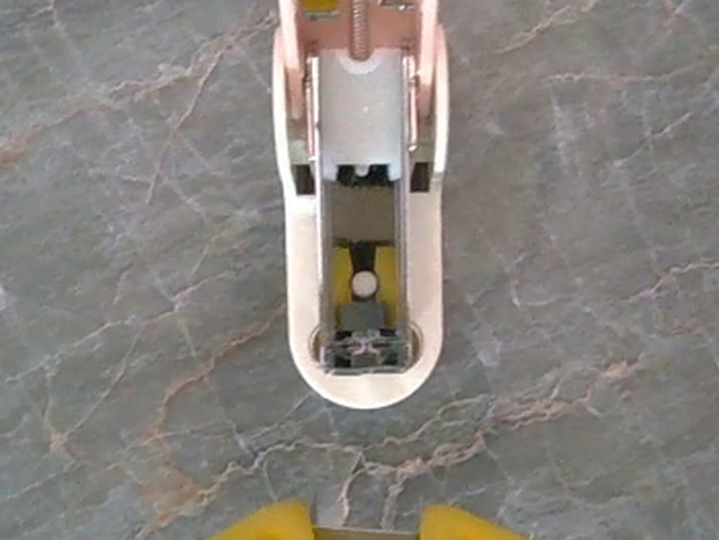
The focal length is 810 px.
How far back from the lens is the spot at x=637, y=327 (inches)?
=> ~5.9 inches
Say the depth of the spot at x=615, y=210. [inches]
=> ~5.9 inches
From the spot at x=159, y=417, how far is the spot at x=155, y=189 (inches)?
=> ~1.7 inches
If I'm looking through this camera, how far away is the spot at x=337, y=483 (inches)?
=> ~6.1 inches
